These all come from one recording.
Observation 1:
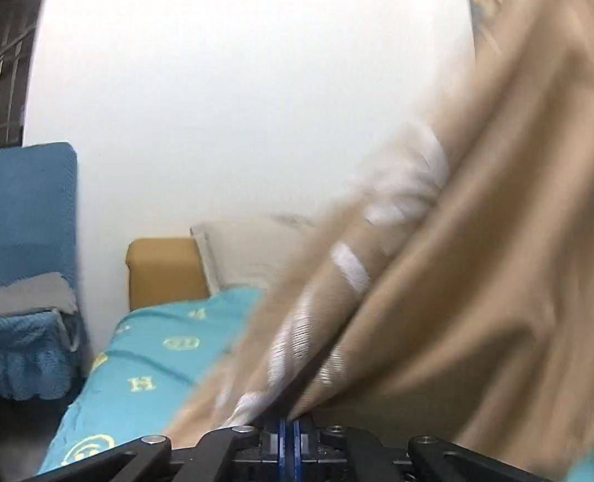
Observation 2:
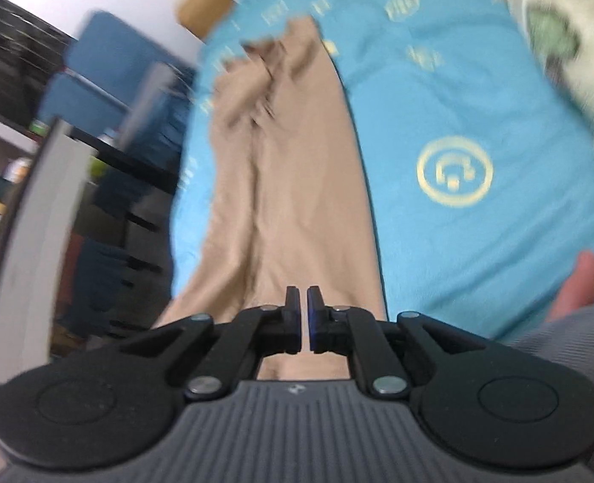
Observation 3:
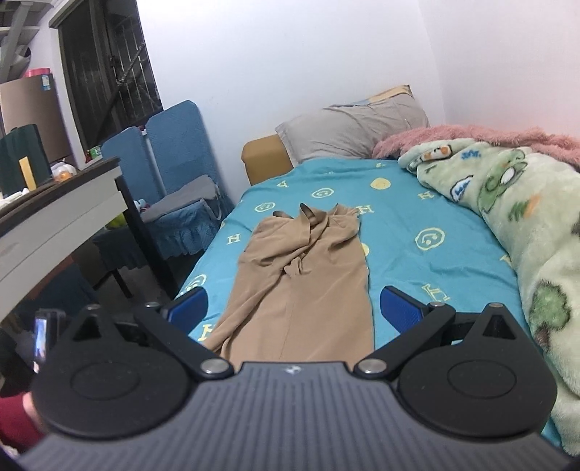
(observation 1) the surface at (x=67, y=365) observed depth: 950 mm.
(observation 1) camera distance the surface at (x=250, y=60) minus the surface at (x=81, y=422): 935 mm.
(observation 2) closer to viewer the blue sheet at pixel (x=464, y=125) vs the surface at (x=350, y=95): The blue sheet at pixel (x=464, y=125).
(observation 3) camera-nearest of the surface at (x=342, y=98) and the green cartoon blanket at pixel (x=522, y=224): The green cartoon blanket at pixel (x=522, y=224).
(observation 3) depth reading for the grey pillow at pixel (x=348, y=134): 1105 mm.
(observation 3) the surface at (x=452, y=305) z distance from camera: 356 mm.
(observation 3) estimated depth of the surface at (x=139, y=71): 1317 mm.
